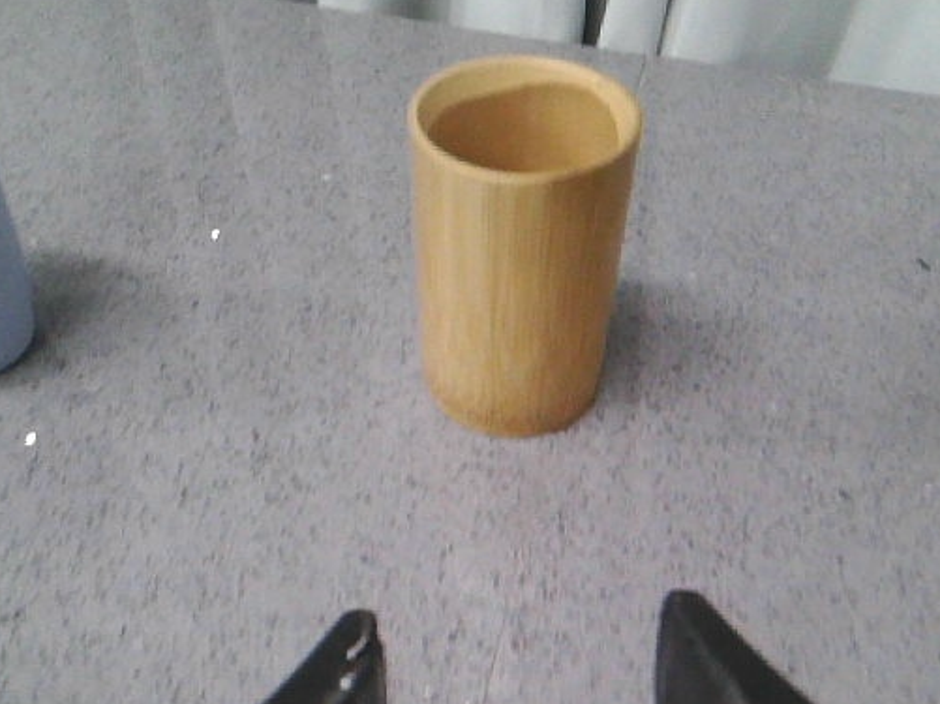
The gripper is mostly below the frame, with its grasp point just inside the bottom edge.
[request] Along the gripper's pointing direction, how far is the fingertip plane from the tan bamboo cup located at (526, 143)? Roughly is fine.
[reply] 27 centimeters
